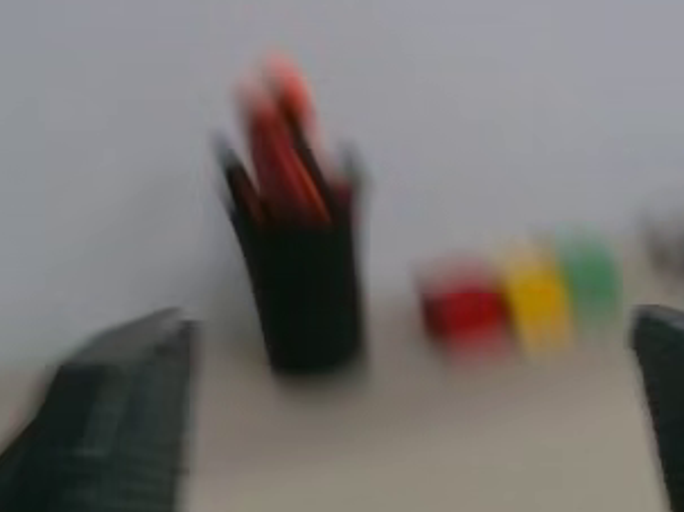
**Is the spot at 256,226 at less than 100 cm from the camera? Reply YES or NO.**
YES

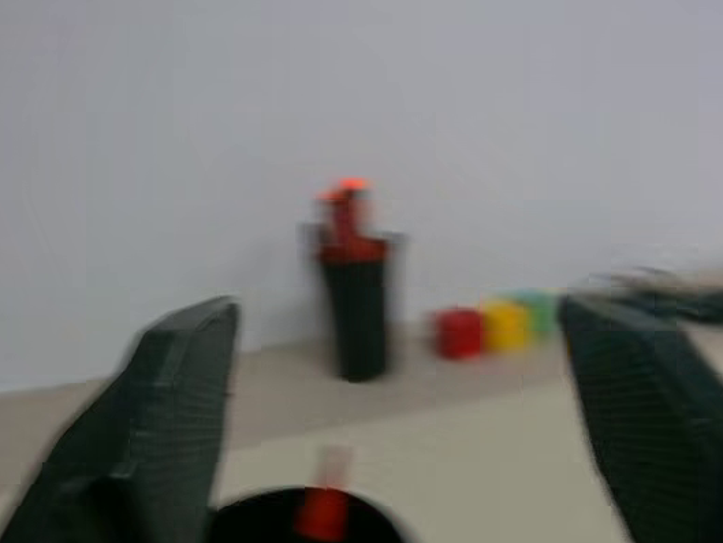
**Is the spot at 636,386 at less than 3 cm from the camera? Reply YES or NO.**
NO

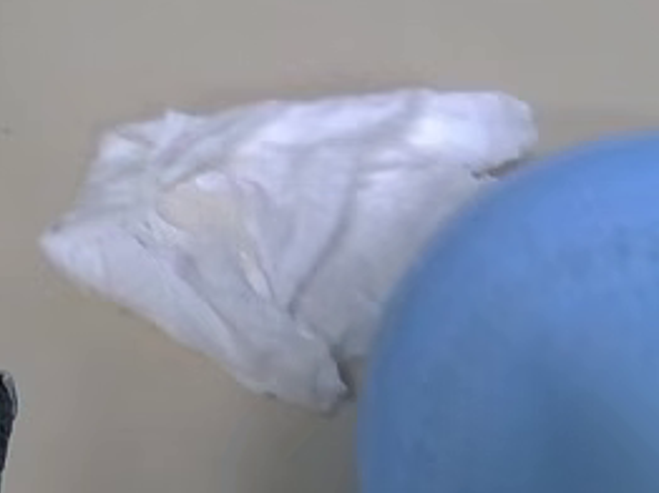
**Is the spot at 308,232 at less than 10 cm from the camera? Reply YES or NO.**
NO

